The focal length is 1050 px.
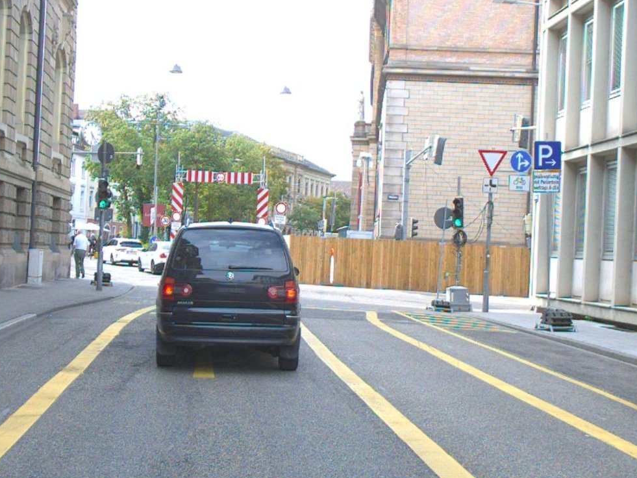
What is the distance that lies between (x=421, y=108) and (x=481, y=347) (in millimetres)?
33159

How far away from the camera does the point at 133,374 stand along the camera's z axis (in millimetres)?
11820

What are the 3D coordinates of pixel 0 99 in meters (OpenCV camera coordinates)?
(-8.36, -3.50, 26.94)

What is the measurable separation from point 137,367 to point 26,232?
18.7 meters

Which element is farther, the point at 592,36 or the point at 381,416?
the point at 592,36

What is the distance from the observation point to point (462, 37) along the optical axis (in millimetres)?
50079

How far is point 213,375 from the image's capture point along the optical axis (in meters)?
12.0

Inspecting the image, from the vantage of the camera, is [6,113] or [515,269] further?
[515,269]

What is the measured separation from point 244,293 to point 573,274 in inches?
705

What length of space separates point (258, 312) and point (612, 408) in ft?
12.8

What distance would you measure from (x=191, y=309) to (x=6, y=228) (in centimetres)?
1688

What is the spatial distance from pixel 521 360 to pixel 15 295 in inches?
514

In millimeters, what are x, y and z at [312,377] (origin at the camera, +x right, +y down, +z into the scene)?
(-70, 1524, 12167)

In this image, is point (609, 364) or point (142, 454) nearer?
point (142, 454)

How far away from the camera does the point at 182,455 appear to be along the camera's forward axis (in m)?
7.43

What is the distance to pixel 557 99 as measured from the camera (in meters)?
30.3

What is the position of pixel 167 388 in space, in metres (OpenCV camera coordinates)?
(-1.56, 1.47, 10.75)

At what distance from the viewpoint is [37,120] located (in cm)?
3127

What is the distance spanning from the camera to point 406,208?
47.9 m

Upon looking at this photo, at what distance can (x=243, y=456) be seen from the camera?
300 inches

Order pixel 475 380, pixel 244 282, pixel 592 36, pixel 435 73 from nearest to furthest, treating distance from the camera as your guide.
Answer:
1. pixel 244 282
2. pixel 475 380
3. pixel 592 36
4. pixel 435 73

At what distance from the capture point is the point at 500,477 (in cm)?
732

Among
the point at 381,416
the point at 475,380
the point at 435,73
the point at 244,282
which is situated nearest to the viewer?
the point at 381,416
